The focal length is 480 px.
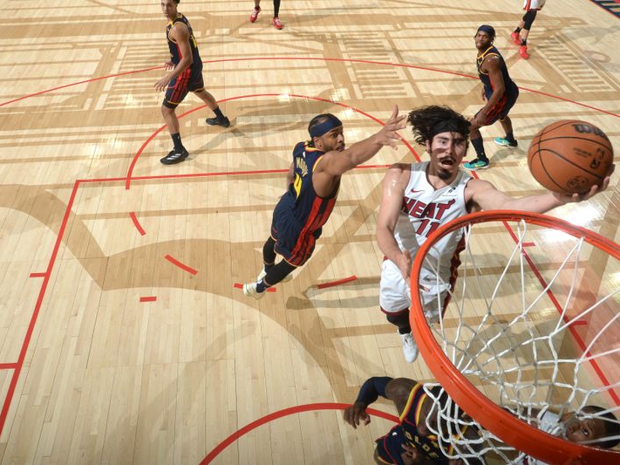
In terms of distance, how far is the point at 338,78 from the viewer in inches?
262

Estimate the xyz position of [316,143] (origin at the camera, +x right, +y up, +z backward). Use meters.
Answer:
(0.04, 0.57, -3.05)

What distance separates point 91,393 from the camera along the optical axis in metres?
3.14

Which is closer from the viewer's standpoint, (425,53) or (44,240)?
(44,240)

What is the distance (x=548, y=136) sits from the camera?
8.18 feet

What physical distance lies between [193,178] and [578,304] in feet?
12.2

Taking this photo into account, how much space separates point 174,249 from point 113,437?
1.66 m

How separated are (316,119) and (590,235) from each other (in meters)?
1.65

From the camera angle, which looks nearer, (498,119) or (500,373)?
(500,373)

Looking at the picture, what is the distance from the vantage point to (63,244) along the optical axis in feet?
13.5

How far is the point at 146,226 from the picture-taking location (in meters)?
4.35

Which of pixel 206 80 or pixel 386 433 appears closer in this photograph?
pixel 386 433

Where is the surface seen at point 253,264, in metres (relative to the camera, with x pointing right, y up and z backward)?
(-0.48, -0.27, -4.05)

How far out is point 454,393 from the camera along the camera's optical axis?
168cm

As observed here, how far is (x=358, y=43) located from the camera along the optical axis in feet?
24.9

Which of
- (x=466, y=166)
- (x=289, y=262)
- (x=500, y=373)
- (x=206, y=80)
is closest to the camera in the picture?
(x=500, y=373)

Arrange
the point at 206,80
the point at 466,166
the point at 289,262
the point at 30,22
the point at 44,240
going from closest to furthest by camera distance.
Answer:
the point at 289,262 → the point at 44,240 → the point at 466,166 → the point at 206,80 → the point at 30,22

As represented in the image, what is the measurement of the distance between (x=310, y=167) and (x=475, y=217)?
1.07 metres

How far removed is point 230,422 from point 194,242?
1715 millimetres

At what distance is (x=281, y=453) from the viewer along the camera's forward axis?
2.93 metres

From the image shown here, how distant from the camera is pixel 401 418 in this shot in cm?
229

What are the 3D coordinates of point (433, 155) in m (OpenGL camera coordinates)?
(0.65, 0.40, -2.53)

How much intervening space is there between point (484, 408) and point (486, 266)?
2742mm
